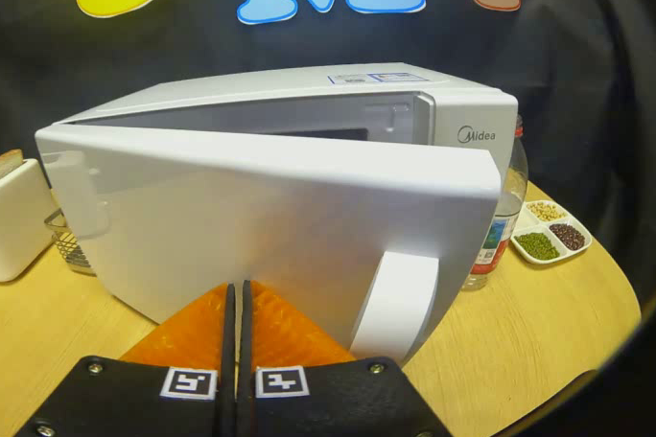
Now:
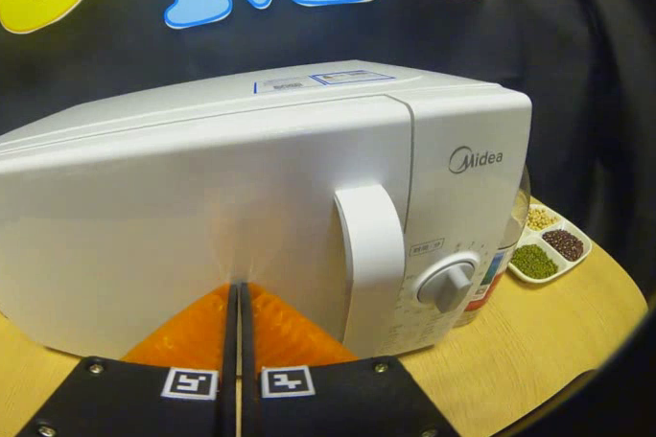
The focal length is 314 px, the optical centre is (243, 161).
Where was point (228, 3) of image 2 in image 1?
[294, 5]
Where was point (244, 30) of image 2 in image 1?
[307, 30]
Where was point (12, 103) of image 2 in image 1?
[88, 80]
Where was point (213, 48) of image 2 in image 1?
[279, 44]
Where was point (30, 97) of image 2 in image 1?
[106, 75]
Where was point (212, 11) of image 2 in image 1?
[280, 12]
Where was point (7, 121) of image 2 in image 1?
[80, 96]
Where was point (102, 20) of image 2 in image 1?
[180, 12]
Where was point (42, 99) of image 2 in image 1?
[118, 78]
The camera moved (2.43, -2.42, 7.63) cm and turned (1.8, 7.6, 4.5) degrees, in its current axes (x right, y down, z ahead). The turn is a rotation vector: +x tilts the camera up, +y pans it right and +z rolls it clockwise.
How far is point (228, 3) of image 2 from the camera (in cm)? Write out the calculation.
In image 1: (294, 5)
Lens distortion: too large to triangulate
Estimated depth ~ 43.7 cm
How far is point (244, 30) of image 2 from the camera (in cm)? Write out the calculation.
In image 1: (307, 30)
Lens distortion: too large to triangulate
Estimated depth ~ 45.3 cm
